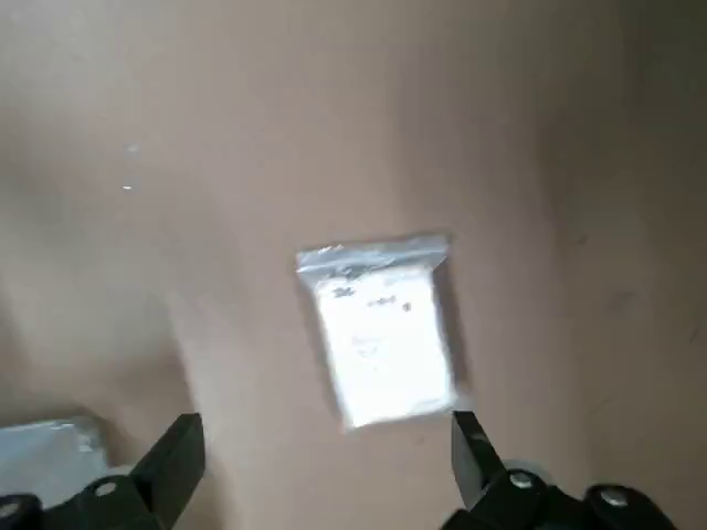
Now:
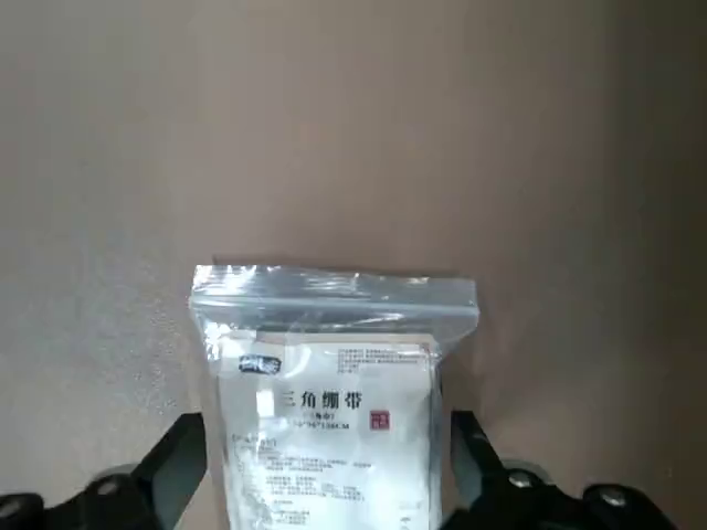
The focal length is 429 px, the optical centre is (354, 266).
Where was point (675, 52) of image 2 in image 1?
[518, 107]
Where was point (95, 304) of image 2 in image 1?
[246, 282]
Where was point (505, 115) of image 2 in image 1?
[442, 149]
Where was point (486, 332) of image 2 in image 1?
[455, 261]
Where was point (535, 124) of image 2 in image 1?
[458, 151]
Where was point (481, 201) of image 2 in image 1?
[438, 194]
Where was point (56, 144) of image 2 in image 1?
[218, 201]
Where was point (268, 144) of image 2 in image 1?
[327, 183]
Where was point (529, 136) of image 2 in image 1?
[456, 158]
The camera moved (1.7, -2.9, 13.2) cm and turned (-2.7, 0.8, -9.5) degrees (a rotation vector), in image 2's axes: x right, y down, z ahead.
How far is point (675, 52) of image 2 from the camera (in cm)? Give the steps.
Match in image 1: (518, 107)
Lens distortion: small
Without the rotation = (518, 107) rotated by (2.7, -0.8, 9.5) degrees = (540, 114)
Shift in x = 540 − 675 = -135 px
Pixels from centre = 540 − 354 = 186 px
Depth = (focal length × move right − pixels from centre × move ahead) ÷ shift = (429 × 1.7 − 186 × 13.2) ÷ (-135) = (729.3 − 2455.2) ÷ (-135) = -1725.9 ÷ (-135) = 12.8 cm
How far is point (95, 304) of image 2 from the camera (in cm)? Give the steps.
Match in image 1: (246, 282)
Lens distortion: small
Without the rotation = (246, 282) rotated by (2.7, -0.8, 9.5) degrees = (240, 243)
Shift in x = 240 − 95 = 145 px
Pixels from centre = 240 − 354 = -114 px
Depth = (focal length × move right − pixels from centre × move ahead) ÷ shift = (429 × 1.7 − (-114) × 13.2) ÷ 145 = (729.3 − (-1504.8)) ÷ 145 = 2234.1 ÷ 145 = 15.4 cm
